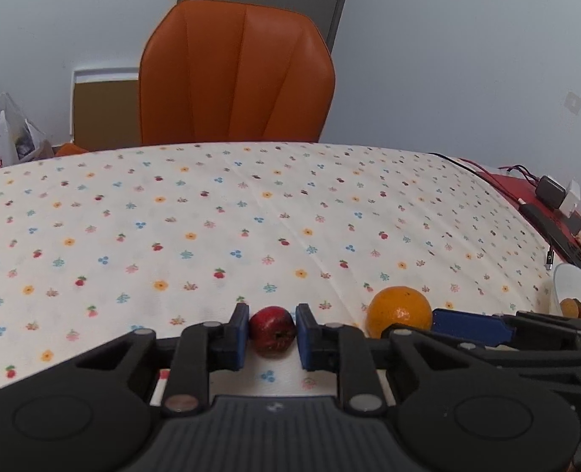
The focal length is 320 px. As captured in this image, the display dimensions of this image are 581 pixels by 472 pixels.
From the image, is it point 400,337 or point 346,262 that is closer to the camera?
point 400,337

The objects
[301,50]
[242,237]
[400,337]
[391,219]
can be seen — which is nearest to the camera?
[400,337]

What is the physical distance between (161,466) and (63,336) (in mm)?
138

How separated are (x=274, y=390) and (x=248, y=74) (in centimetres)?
78.0

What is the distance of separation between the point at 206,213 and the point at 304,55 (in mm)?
652

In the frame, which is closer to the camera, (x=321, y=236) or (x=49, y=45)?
(x=321, y=236)

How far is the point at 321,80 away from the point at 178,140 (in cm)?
39.0

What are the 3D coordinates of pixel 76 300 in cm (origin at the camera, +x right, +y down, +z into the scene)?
(-12.5, 3.8, 15.0)

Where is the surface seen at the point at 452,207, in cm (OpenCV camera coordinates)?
(19.7, -3.4, 34.5)

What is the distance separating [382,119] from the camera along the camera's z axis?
52.94 inches

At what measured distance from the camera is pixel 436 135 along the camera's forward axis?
3.542 feet

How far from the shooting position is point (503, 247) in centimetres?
30.9

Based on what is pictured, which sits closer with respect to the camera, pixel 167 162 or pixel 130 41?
pixel 167 162

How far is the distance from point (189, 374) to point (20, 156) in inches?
63.80

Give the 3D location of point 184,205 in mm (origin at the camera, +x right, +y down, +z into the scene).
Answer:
(-83, -24, 237)

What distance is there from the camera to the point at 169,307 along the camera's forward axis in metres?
0.167

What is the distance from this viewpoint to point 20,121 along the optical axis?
0.990m

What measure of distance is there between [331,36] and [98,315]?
188.5cm

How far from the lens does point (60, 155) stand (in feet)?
3.752

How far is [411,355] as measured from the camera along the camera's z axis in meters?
0.083

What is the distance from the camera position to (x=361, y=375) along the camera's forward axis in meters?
0.073

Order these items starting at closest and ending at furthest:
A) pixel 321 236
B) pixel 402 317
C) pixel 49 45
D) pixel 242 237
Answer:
pixel 402 317
pixel 242 237
pixel 321 236
pixel 49 45

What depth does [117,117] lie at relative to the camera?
51.01 inches
